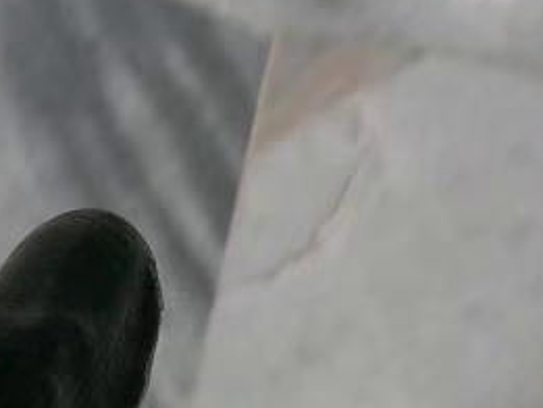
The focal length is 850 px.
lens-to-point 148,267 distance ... 4.1 inches.
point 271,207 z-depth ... 28.1 inches.
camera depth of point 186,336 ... 28.7 inches.
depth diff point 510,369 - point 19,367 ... 22.8 inches.
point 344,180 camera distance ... 27.5 inches.
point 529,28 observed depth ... 26.1 inches.
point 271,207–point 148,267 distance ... 24.0 inches.
